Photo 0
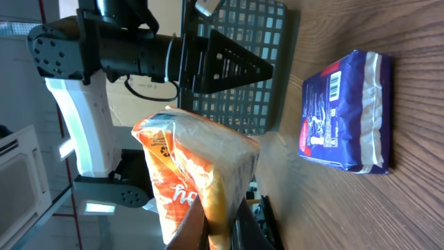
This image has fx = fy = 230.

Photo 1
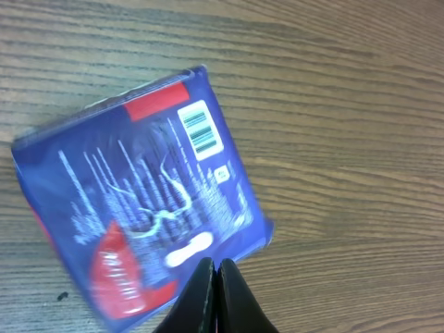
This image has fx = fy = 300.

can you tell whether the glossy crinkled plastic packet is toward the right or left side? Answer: left
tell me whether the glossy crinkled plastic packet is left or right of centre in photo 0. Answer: right
